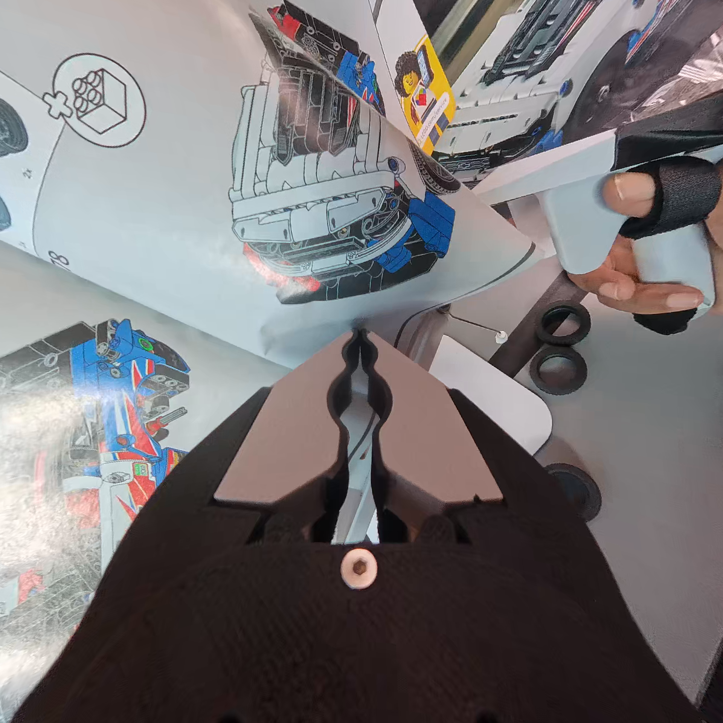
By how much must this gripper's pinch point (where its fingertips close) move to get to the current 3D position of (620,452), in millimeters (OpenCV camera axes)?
(201, 85, 83)

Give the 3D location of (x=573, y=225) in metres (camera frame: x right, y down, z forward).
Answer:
(0.102, -0.066, 0.147)

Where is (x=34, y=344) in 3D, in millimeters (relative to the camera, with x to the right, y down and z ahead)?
(-121, -6, 112)

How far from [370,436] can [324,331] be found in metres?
0.067

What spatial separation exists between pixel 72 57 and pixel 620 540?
37.3cm

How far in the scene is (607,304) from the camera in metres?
0.191

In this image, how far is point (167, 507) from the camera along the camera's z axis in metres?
0.063

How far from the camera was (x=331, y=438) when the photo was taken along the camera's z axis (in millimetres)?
79

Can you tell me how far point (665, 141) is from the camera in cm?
11.9

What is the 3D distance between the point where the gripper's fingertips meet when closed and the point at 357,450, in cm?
6.5

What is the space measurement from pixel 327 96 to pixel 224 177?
0.047 metres

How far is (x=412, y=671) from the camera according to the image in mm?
40

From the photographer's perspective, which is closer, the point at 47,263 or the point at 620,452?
the point at 47,263

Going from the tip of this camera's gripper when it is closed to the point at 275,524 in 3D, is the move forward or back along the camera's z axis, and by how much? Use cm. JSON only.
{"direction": "back", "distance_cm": 9.3}

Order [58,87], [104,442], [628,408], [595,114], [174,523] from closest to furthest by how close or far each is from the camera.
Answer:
1. [174,523]
2. [58,87]
3. [104,442]
4. [628,408]
5. [595,114]

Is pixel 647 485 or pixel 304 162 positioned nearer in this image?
pixel 304 162

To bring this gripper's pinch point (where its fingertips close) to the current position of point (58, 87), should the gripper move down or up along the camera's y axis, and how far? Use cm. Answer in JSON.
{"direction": "up", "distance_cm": 6.5}

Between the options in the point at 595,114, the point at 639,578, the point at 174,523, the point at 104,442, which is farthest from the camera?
the point at 595,114

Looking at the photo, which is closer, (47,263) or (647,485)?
(47,263)

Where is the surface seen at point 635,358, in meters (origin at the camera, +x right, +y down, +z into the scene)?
(0.224, -0.002, 0.248)

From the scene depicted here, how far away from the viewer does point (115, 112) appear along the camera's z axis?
93 millimetres

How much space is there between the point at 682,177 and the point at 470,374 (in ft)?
0.709

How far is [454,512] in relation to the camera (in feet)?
0.206

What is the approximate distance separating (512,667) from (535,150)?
0.382m

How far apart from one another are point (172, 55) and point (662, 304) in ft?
0.793

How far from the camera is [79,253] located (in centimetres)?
10.5

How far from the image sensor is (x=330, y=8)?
0.140 m
